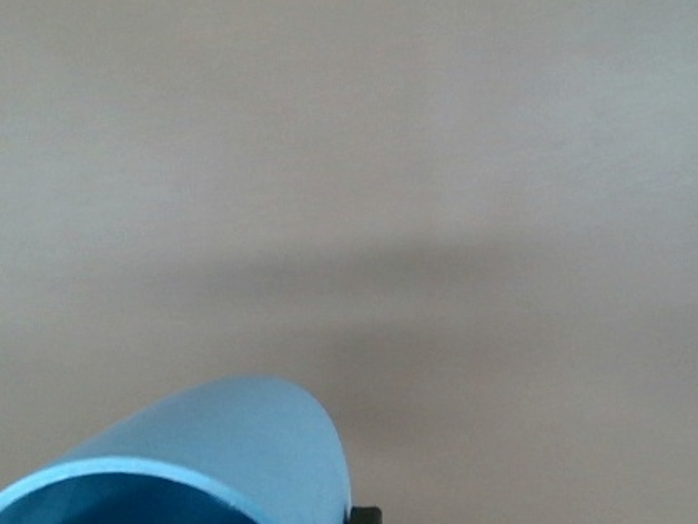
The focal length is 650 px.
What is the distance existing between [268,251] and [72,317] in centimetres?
16.6

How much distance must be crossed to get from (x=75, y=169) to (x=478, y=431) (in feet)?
1.09

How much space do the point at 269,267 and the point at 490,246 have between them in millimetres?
147

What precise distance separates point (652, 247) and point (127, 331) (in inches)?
14.12

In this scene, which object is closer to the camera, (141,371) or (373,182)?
(373,182)

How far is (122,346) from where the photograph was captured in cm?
47.8

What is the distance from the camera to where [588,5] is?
366 mm

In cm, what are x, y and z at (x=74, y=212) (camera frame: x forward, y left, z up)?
(47.6, 19.6, 3.5)

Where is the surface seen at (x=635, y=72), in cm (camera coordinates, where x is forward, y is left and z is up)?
(36.3, -16.2, 10.7)

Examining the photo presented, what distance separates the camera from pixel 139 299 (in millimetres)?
469

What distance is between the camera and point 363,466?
43.7 cm

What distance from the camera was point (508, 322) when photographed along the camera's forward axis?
1.310ft

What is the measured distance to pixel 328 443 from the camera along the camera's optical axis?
0.18m

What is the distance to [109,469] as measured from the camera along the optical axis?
112 millimetres

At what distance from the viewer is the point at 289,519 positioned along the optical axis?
0.12 metres

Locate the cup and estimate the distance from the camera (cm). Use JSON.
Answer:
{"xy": [166, 521], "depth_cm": 18.6}

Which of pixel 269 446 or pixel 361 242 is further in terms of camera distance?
pixel 361 242

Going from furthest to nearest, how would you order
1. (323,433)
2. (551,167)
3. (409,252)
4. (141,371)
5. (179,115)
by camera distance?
(141,371) > (179,115) > (409,252) > (551,167) > (323,433)
